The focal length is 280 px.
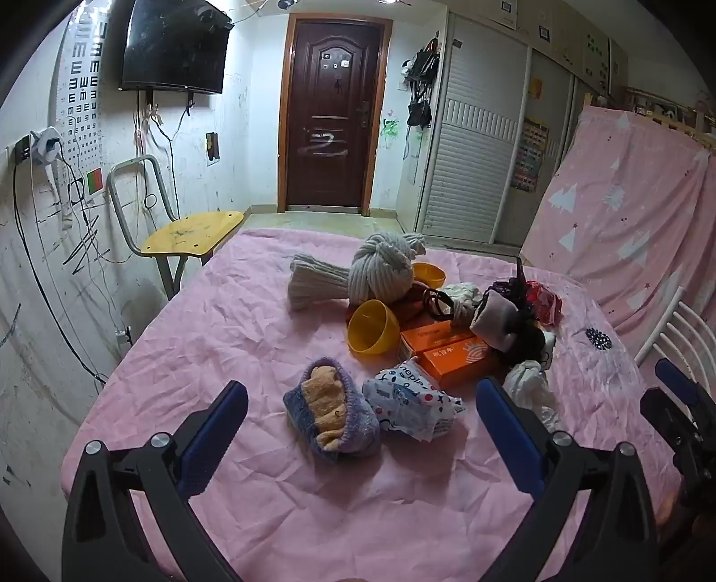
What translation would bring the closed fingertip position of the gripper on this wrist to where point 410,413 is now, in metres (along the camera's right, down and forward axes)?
(0.027, 0.022, 0.004)

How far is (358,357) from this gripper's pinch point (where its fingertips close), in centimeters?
7.6

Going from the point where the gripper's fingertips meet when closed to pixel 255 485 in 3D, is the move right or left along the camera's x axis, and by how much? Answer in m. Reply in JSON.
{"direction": "left", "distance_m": 0.057}

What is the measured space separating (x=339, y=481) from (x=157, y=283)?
4.015 feet

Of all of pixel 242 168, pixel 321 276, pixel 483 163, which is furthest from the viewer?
pixel 242 168

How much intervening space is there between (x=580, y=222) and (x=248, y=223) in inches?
99.78

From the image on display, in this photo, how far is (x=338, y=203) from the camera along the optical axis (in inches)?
100.95

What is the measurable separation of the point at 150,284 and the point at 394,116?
2286 mm

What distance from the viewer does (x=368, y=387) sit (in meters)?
0.153

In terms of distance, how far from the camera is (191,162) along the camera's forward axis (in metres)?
1.141

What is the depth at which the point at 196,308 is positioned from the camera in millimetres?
226

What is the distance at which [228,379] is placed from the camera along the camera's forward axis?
17.2cm

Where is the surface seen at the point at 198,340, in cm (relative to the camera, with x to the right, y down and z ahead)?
(-13.1, 2.8, 19.4)

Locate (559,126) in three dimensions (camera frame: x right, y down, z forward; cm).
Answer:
(178.5, -159.5, 156.3)

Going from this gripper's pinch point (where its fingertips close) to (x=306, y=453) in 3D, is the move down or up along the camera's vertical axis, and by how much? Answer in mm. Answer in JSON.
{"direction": "down", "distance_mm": 50}

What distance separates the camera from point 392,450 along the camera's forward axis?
14.7 centimetres

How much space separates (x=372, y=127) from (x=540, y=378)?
253.4 centimetres

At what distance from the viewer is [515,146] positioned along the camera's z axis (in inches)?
66.03

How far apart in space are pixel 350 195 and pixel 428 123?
1.107m

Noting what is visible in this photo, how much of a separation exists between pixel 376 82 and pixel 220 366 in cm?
260.2

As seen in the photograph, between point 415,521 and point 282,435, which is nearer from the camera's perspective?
point 415,521

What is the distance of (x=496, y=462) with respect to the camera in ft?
0.466

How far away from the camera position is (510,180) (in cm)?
186.5

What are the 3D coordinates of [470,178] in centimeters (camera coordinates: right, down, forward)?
(87.1, -99.1, 186.4)

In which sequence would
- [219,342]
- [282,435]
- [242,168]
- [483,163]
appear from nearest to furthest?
[282,435] → [219,342] → [483,163] → [242,168]

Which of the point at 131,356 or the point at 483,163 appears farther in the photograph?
the point at 483,163

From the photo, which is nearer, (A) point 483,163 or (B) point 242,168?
(A) point 483,163
